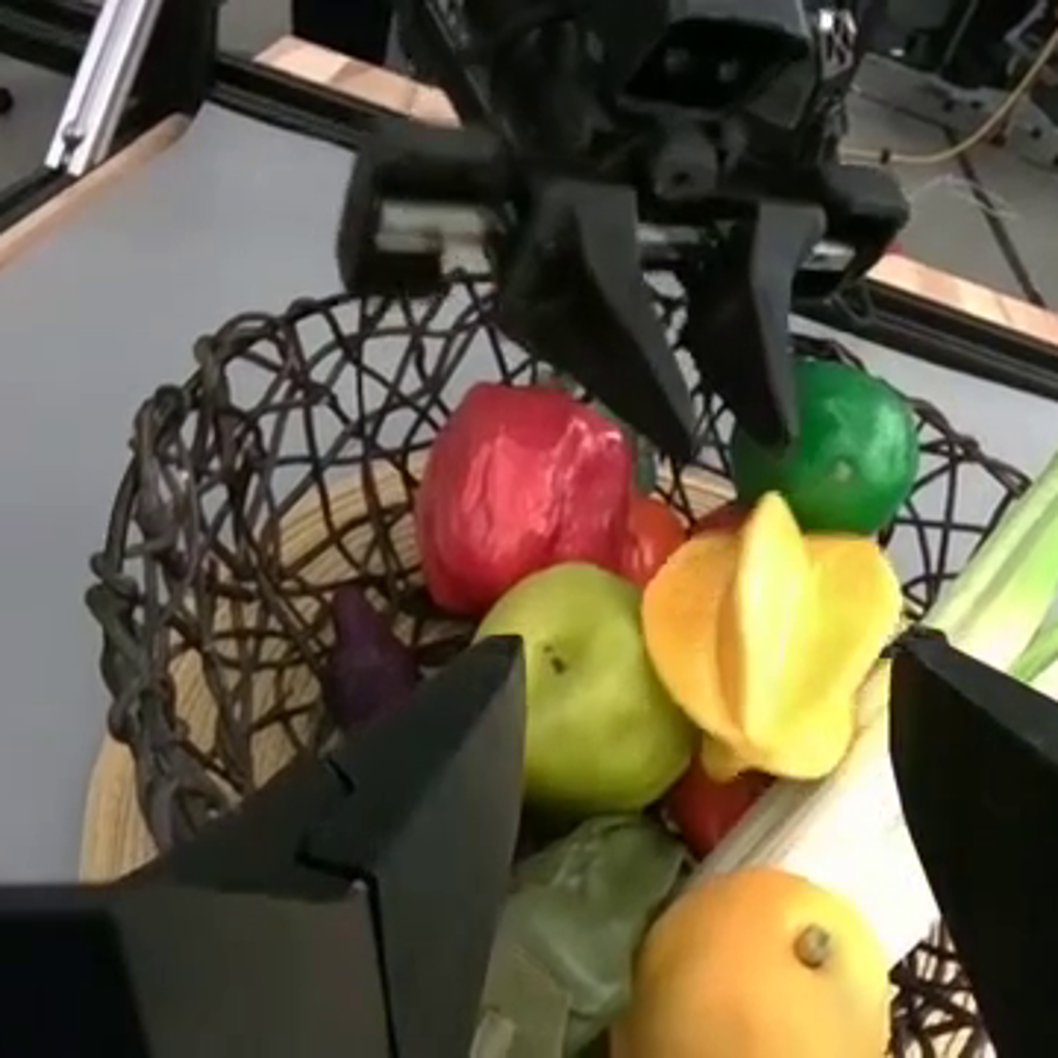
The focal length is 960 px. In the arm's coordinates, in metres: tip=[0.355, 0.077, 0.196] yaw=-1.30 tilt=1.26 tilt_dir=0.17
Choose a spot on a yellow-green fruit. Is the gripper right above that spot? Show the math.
Yellow-green fruit: at (580, 692)
Going straight down, the gripper lands at: (546, 1009)
Gap right in the picture ≈ 0.010 m
Gap up in the picture ≈ 0.100 m
Picture right, in the arm's axes = (cos(yaw), sin(yaw)) = (cos(-1.30), sin(-1.30)) = (0.267, -0.964)
Picture up, in the arm's axes = (-sin(yaw), cos(yaw)) = (0.964, 0.267)
Move = gap right × picture right + gap up × picture up = 0.010 × (0.267, -0.964) + 0.100 × (0.964, 0.267) = (0.099, 0.017) m
New position = tip + move = (0.355, 0.077) + (0.099, 0.017) = (0.454, 0.094) m
Distance to move = √(0.099² + 0.017²) = 0.100 m
Lined up (within 0.02 m)? 0.100 ≥ 0.02, so no
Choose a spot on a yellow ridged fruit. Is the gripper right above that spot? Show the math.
Yellow ridged fruit: at (777, 624)
Going straight down, the gripper lands at: (546, 1009)
Gap right in the picture ≈ 0.054 m
Gap up in the picture ≈ 0.103 m
Picture right, in the arm's axes = (cos(yaw), sin(yaw)) = (cos(-1.30), sin(-1.30)) = (0.267, -0.964)
Picture up, in the arm's axes = (-sin(yaw), cos(yaw)) = (0.964, 0.267)
Move = gap right × picture right + gap up × picture up = 0.054 × (0.267, -0.964) + 0.103 × (0.964, 0.267) = (0.114, -0.025) m
New position = tip + move = (0.355, 0.077) + (0.114, -0.025) = (0.469, 0.052) m
Distance to move = √(0.114² + (-0.025)²) = 0.117 m
Lined up (within 0.02 m)? 0.117 ≥ 0.02, so no
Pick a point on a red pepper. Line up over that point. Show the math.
Red pepper: at (521, 483)
Going straight down, the gripper lands at: (546, 1009)
Gap right in the picture ≈ -0.014 m
Gap up in the picture ≈ 0.176 m
Picture right, in the arm's axes = (cos(yaw), sin(yaw)) = (cos(-1.30), sin(-1.30)) = (0.267, -0.964)
Picture up, in the arm's axes = (-sin(yaw), cos(yaw)) = (0.964, 0.267)
Move = gap right × picture right + gap up × picture up = -0.014 × (0.267, -0.964) + 0.176 × (0.964, 0.267) = (0.166, 0.060) m
New position = tip + move = (0.355, 0.077) + (0.166, 0.060) = (0.521, 0.137) m
Distance to move = √(0.166² + 0.060²) = 0.177 m
Already lined up (within 0.02 m)? 0.177 ≥ 0.02, so no
